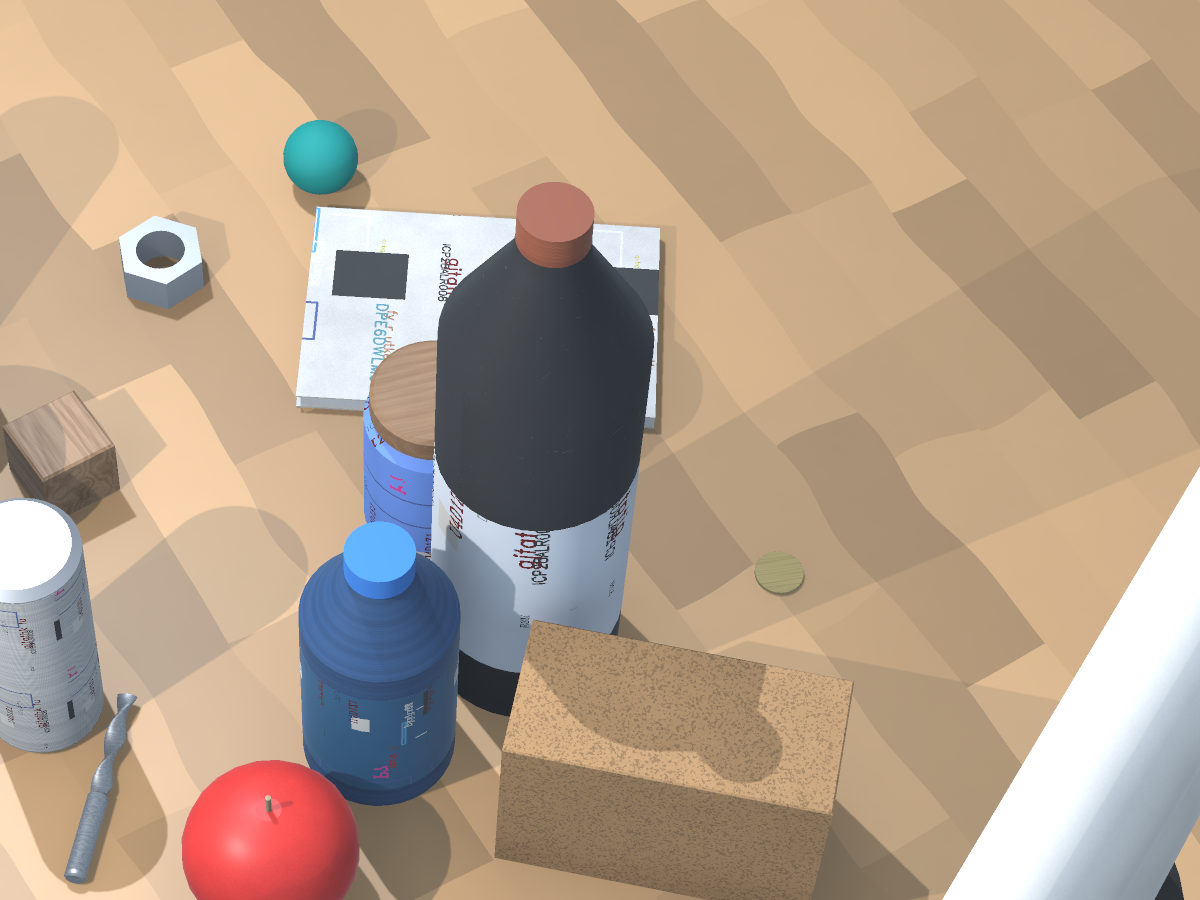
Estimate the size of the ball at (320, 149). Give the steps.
Actual size ≈ 3.7 cm
Edge pixels: (320, 120), (320, 194)
Apparent size = 194 − 120 = 74 px
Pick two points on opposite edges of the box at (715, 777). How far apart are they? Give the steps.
Actual size ≈ 14.0 cm
Edge pixels: (505, 737), (834, 800)
Apparent size = √((834 − 505)² + (800 − 737)²) = 335 px
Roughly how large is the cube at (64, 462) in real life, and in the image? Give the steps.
Actual size ≈ 5.2 cm
Edge pixels: (37, 408), (86, 505)
Apparent size = √((86 − 37)² + (505 − 408)²) = 109 px
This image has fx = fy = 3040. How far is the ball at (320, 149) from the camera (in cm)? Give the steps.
Depth = focal length × actual size ÷ apparent size = 3040 × 3.7 ÷ 74 = 152.0 cm
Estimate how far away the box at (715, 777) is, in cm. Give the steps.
Depth = focal length × actual size ÷ apparent size = 3040 × 14.0 ÷ 335 = 127.0 cm
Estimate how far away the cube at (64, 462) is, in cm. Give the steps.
Depth = focal length × actual size ÷ apparent size = 3040 × 5.2 ÷ 109 = 145.0 cm
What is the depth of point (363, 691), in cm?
128.2
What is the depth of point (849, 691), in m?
1.30
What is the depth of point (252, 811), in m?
1.28
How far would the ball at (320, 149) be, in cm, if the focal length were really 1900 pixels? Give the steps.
Depth = focal length × actual size ÷ apparent size = 1900 × 3.7 ÷ 74 = 95.0 cm
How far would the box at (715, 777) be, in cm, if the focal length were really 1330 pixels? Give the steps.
Depth = focal length × actual size ÷ apparent size = 1330 × 14.0 ÷ 335 = 55.6 cm
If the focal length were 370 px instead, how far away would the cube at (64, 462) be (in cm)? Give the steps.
Depth = focal length × actual size ÷ apparent size = 370 × 5.2 ÷ 109 = 17.7 cm
